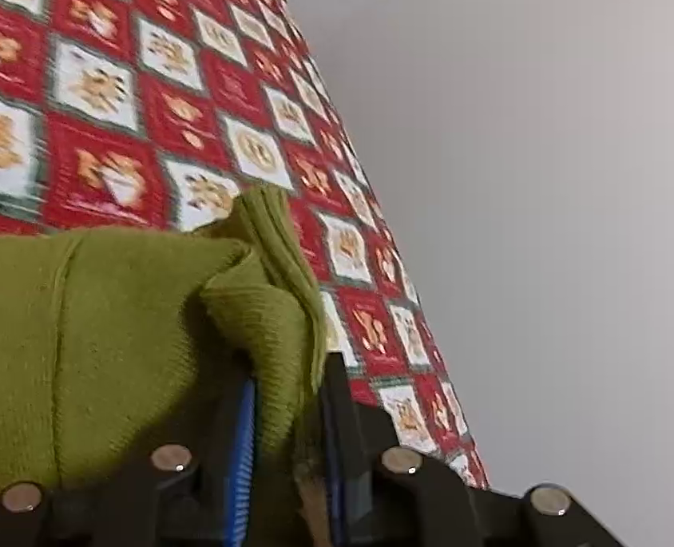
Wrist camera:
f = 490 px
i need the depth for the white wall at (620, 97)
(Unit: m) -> 0.984 meters
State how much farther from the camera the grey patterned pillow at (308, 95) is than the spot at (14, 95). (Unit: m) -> I'd need a view that shows the grey patterned pillow, and this one doesn't.
